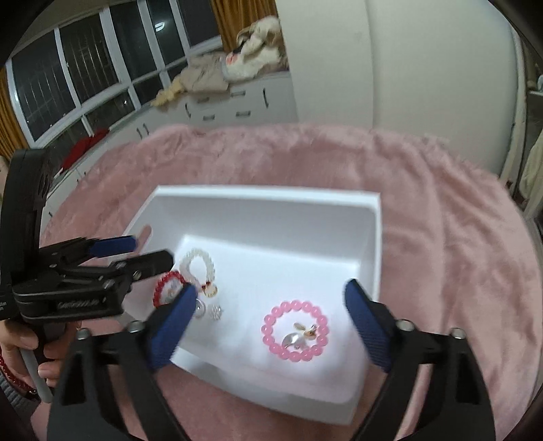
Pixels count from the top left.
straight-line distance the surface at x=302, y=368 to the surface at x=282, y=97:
141.4 centimetres
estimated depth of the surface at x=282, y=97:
118.6 centimetres
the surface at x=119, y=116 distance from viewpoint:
166.5 centimetres
